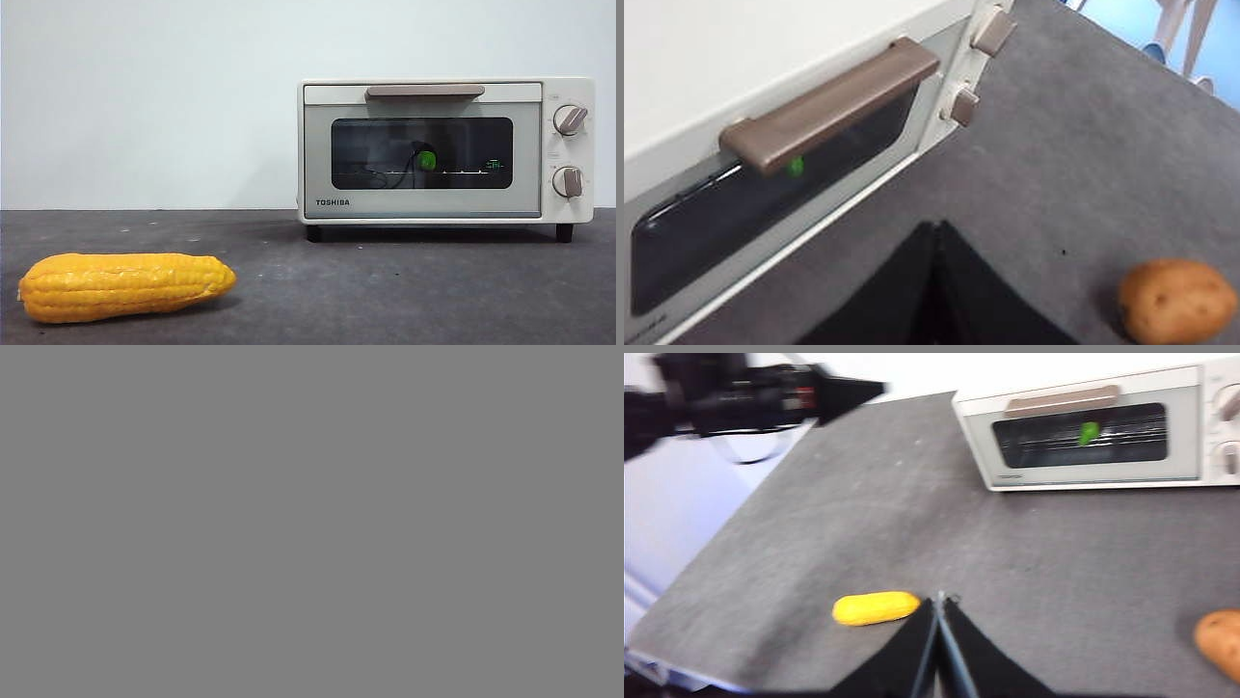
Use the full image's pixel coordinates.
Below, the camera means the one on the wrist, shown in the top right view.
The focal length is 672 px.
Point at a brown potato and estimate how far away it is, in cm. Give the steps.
Pixel: (1178, 300)
Opposite edges: (1122, 315), (1232, 287)
Span in pixels = sqrt((1232 - 1122)**2 + (315 - 287)**2) = 114 px
True span ~ 8.7 cm
Depth = focal length * true span / span in pixels = 672 * 8.7 / 114 = 51.3 cm
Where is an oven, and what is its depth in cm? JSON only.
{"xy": [743, 35], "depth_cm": 32.7}
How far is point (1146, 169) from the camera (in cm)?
67.4
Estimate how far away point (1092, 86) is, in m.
0.76
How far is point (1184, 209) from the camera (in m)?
0.65
